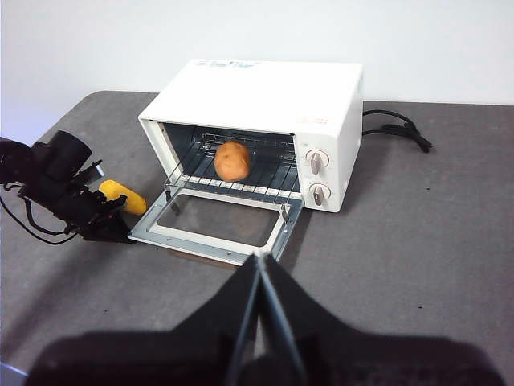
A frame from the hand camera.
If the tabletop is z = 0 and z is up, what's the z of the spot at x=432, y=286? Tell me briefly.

The spot at x=432, y=286 is 0.0 centimetres above the tabletop.

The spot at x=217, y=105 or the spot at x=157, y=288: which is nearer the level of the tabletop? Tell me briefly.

Of the spot at x=217, y=105 and the spot at x=157, y=288, the spot at x=157, y=288 is lower.

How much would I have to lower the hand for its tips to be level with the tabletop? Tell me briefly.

To bring its tips level with the tabletop, the hand must descend 42.9 centimetres.

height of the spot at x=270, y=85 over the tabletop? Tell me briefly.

The spot at x=270, y=85 is 20.4 centimetres above the tabletop.

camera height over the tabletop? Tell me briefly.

The lens's height over the tabletop is 54.3 centimetres.

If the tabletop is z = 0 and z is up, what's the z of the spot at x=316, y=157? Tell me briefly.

Relative to the tabletop, the height of the spot at x=316, y=157 is 16.4 centimetres.

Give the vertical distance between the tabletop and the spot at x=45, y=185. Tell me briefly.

Relative to the tabletop, the height of the spot at x=45, y=185 is 18.9 centimetres.

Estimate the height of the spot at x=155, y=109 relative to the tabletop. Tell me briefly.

Relative to the tabletop, the height of the spot at x=155, y=109 is 20.5 centimetres.

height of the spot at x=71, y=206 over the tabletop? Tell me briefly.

Relative to the tabletop, the height of the spot at x=71, y=206 is 14.0 centimetres.

